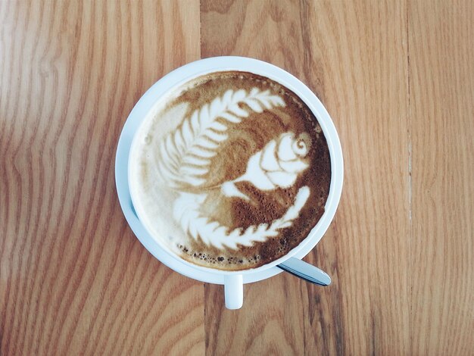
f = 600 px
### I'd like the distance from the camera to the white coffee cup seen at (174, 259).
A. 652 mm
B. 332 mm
B.

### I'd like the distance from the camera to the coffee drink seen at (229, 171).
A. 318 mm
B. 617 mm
A.

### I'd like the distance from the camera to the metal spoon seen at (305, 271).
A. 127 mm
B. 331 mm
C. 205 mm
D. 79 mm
B.

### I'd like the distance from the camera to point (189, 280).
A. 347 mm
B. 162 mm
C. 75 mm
A.

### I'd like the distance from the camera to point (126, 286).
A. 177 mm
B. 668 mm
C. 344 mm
C.

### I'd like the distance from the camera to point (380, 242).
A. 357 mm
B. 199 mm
A.

